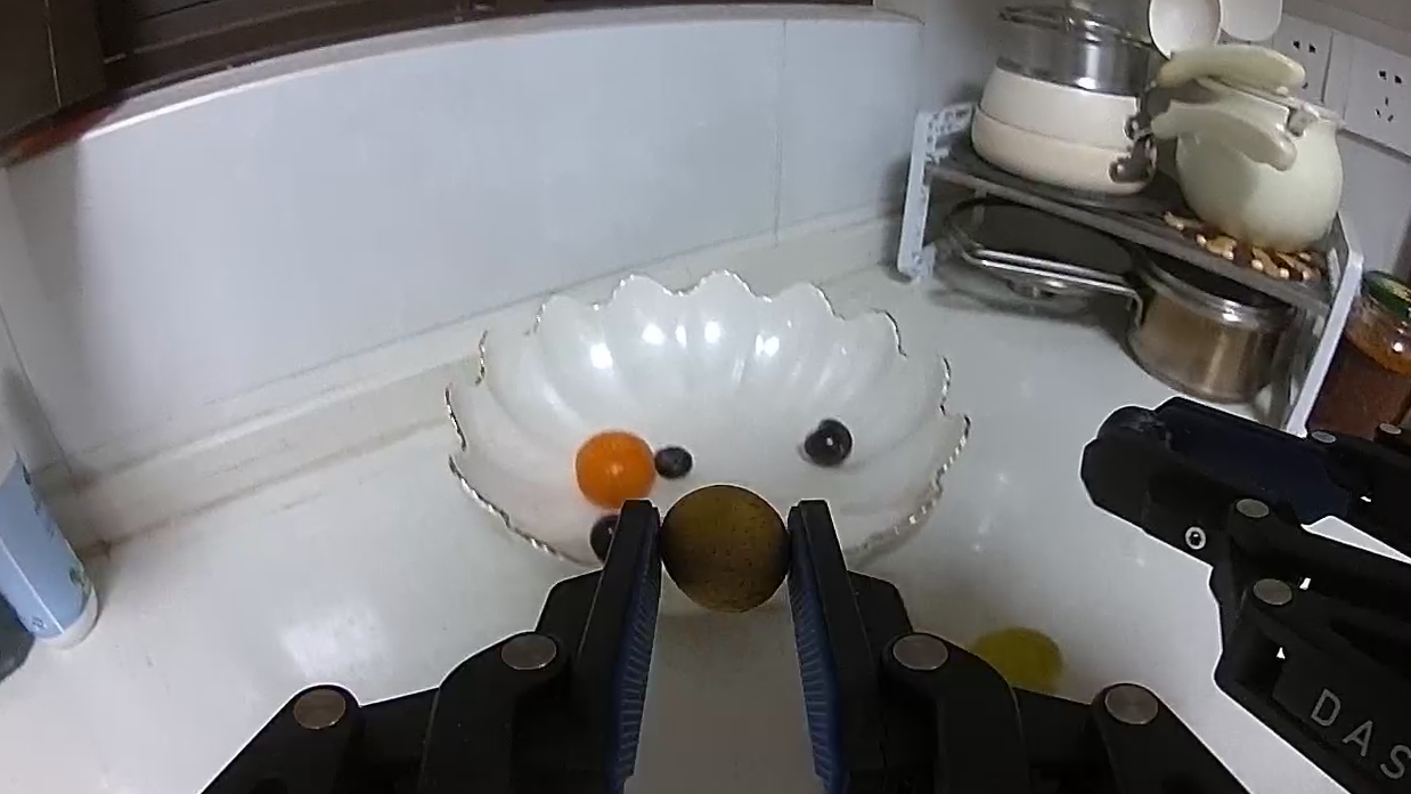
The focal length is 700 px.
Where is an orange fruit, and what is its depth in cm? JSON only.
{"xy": [614, 463], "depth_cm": 37.1}
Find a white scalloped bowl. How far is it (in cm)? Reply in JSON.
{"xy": [732, 355], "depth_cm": 49.0}
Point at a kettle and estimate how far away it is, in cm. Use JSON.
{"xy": [1266, 185], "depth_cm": 40.4}
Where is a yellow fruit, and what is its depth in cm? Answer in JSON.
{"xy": [1017, 654], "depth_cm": 25.5}
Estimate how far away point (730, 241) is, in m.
0.587
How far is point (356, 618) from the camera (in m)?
0.308
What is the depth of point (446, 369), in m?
0.451
